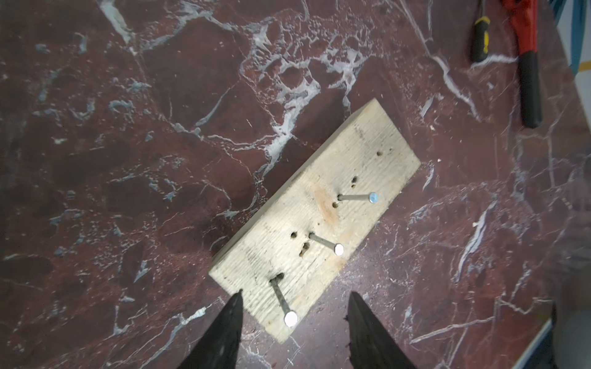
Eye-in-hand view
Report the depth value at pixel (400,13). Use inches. It's roughly 10.4 in from the lens.
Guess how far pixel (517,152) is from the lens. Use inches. The depth is 12.6 in.
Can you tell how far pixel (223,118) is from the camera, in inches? The depth is 7.6 in.
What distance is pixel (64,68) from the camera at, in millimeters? 160 mm from the camera.
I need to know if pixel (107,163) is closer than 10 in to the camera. yes
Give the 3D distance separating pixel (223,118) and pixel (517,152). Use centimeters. Approximately 43.1 cm.
